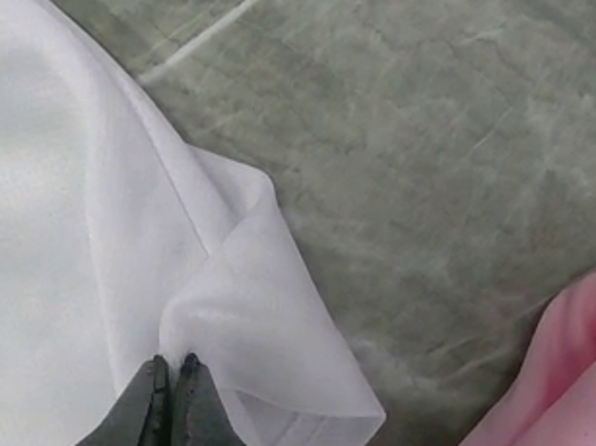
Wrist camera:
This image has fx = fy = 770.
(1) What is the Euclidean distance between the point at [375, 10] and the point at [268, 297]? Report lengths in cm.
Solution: 6.2 centimeters
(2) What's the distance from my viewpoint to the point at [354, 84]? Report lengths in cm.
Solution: 16.2 centimeters
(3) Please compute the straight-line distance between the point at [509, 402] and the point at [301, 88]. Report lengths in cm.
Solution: 8.4 centimeters
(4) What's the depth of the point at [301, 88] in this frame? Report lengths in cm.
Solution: 16.0 centimeters
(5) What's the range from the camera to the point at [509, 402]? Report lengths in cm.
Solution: 17.5 centimeters
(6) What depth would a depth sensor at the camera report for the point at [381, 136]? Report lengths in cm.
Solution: 16.5 centimeters
